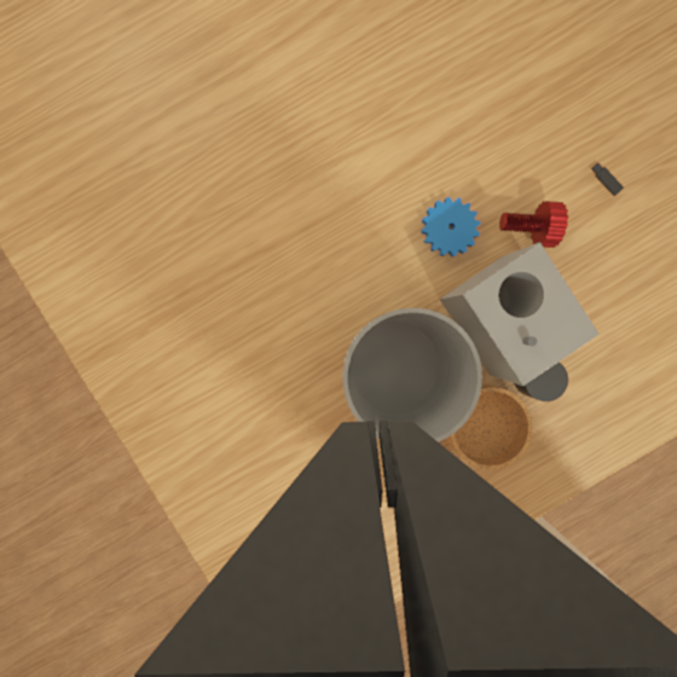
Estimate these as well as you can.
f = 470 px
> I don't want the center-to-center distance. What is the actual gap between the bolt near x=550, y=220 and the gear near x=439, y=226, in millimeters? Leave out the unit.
15
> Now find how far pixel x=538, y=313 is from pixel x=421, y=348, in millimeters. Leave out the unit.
105
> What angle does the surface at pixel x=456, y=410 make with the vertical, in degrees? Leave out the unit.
3
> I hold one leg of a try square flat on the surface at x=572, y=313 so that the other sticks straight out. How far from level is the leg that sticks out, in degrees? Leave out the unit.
90
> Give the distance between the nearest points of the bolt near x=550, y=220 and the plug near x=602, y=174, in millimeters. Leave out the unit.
51
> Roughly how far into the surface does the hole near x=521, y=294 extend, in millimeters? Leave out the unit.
65
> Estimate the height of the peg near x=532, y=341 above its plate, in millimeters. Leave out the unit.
10
